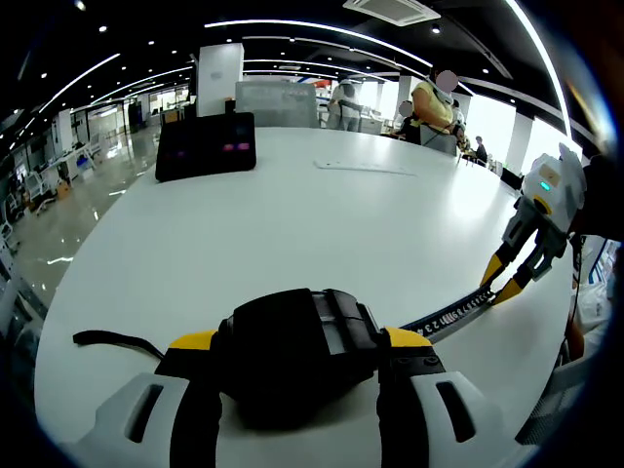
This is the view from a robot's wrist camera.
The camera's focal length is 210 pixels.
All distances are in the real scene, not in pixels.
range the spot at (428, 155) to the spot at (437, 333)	1.07 m
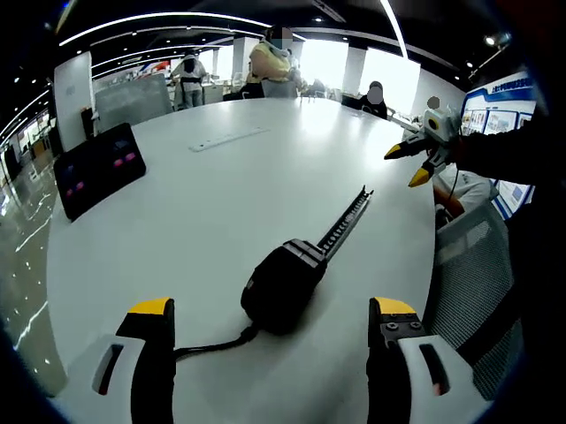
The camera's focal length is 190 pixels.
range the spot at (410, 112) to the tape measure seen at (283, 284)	5.70 m
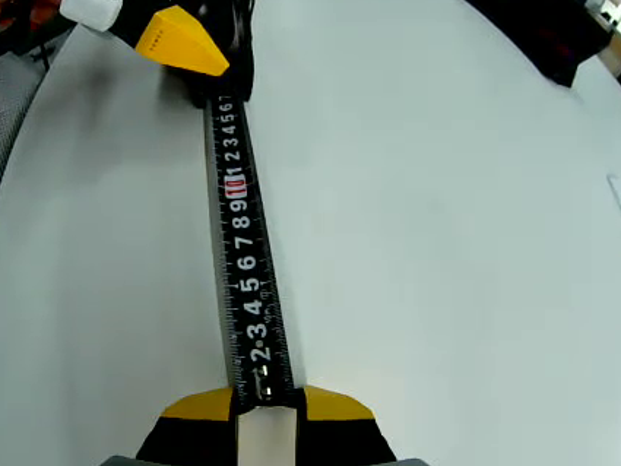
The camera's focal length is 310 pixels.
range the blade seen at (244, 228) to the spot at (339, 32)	0.20 m
